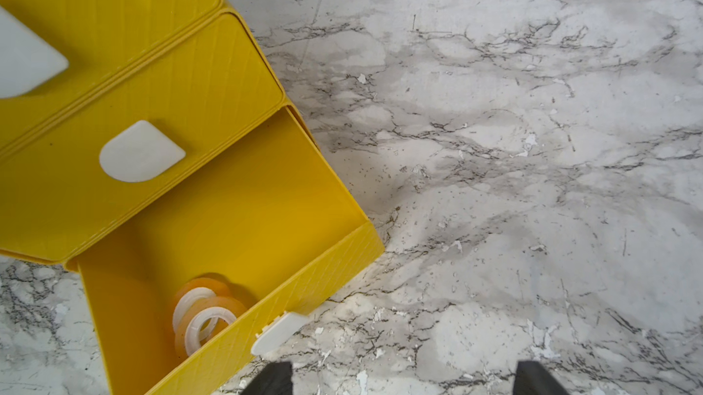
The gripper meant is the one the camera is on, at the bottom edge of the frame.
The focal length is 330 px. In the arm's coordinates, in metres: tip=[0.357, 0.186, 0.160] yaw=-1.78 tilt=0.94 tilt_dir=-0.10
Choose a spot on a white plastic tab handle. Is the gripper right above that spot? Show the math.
White plastic tab handle: pixel (138, 155)
Going straight down, the gripper lands at: (426, 380)
Gap right in the image: about -0.159 m
Gap up in the image: about 0.108 m
Image right, in the arm's axes = (cos(yaw), sin(yaw)) = (cos(-1.78), sin(-1.78)) = (-0.208, -0.978)
Image up, in the arm's axes = (-sin(yaw), cos(yaw)) = (0.978, -0.208)
Move = gap right * image right + gap up * image up = -0.159 * (-0.208, -0.978) + 0.108 * (0.978, -0.208) = (0.139, 0.133) m
New position = tip + move = (0.357, 0.186) + (0.139, 0.133) = (0.496, 0.319) m
Length of the move = sqrt(0.139^2 + 0.133^2) = 0.192 m
Lined up (within 0.02 m)? 0.192 >= 0.02, so no
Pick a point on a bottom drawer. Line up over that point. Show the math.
Bottom drawer: pixel (265, 221)
Going straight down, the gripper lands at: (426, 380)
Gap right in the image: about -0.139 m
Gap up in the image: about 0.115 m
Image right, in the arm's axes = (cos(yaw), sin(yaw)) = (cos(-1.78), sin(-1.78)) = (-0.208, -0.978)
Image up, in the arm's axes = (-sin(yaw), cos(yaw)) = (0.978, -0.208)
Move = gap right * image right + gap up * image up = -0.139 * (-0.208, -0.978) + 0.115 * (0.978, -0.208) = (0.141, 0.112) m
New position = tip + move = (0.357, 0.186) + (0.141, 0.112) = (0.498, 0.298) m
Length of the move = sqrt(0.141^2 + 0.112^2) = 0.180 m
Lined up before the move (within 0.02 m)? 0.180 >= 0.02, so no
